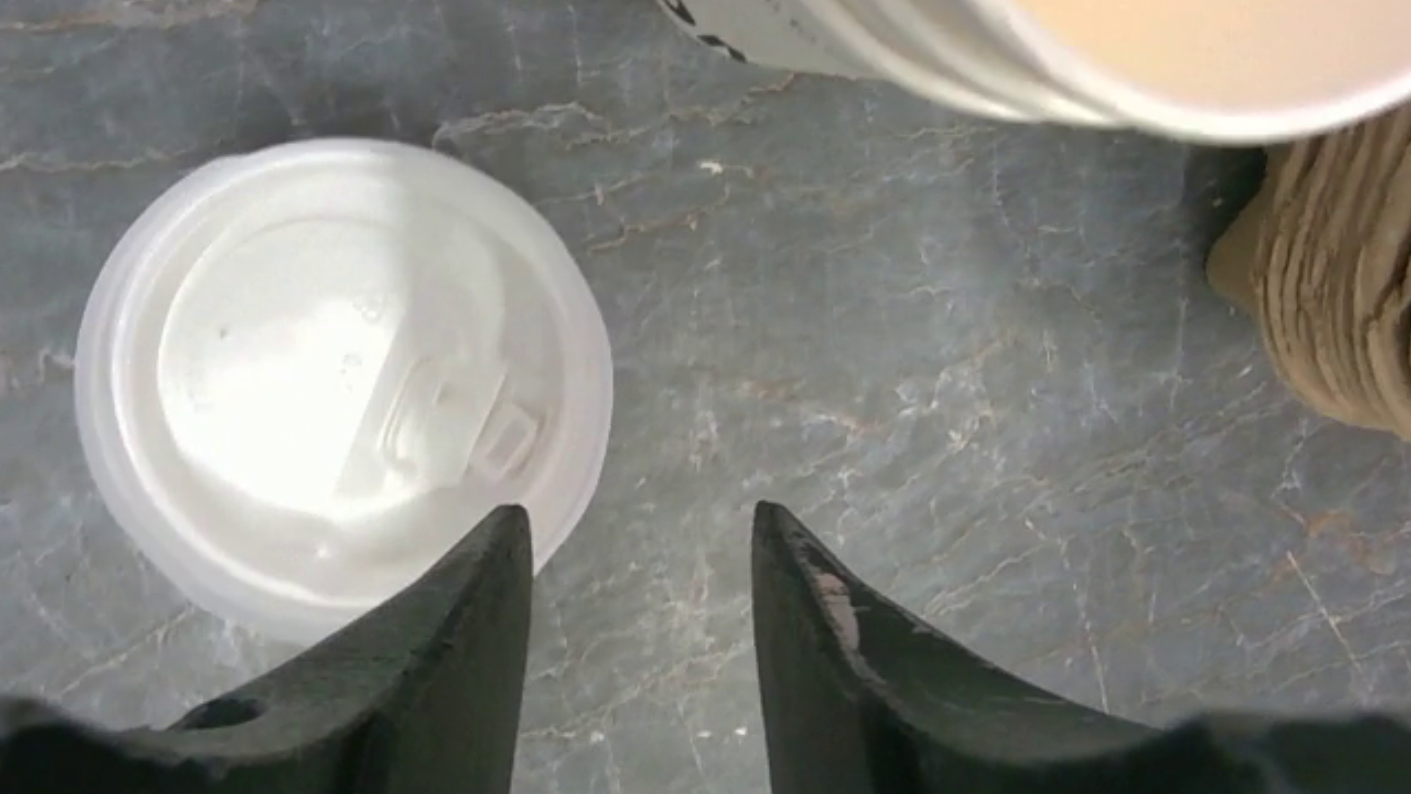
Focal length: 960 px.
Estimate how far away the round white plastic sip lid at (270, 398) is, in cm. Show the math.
Real size ≈ 9.4 cm
Endpoints: (89, 458), (590, 293)
Apparent size = √((590 - 89)² + (458 - 293)²) = 527 px
Distance = focal length · real size / apparent size = 960 · 9.4 / 527 = 17.1 cm
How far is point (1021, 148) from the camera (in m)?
0.239
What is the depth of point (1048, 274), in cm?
25.0
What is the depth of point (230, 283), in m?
0.161
